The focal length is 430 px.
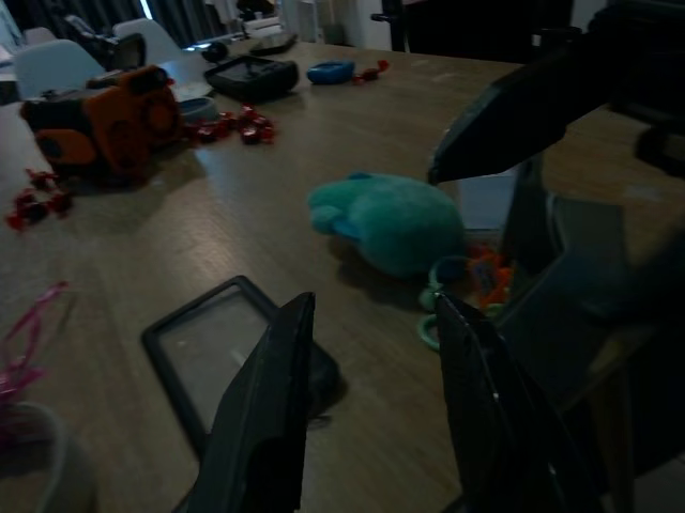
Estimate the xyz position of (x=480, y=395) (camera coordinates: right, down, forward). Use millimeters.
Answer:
(25, 25, 77)

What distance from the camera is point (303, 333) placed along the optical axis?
3.53 inches

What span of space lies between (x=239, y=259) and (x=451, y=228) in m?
0.146

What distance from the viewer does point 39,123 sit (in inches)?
16.76

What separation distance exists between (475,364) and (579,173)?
28.9cm

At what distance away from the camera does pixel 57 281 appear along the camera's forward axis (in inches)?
12.34

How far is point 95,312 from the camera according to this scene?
0.275 meters

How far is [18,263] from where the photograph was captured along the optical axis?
34.5cm

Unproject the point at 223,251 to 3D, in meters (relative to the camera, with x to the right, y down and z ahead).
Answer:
(-0.087, -0.004, 0.308)

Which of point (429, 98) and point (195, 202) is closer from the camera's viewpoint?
point (195, 202)

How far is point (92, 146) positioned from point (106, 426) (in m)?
0.325

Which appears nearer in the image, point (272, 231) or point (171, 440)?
point (171, 440)

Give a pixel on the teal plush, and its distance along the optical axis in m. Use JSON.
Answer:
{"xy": [391, 223], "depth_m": 0.227}

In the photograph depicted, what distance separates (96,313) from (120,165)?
0.232m

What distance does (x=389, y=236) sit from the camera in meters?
0.227

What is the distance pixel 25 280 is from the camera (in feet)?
1.057

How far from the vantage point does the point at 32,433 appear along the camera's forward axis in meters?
0.193

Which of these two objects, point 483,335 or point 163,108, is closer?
point 483,335
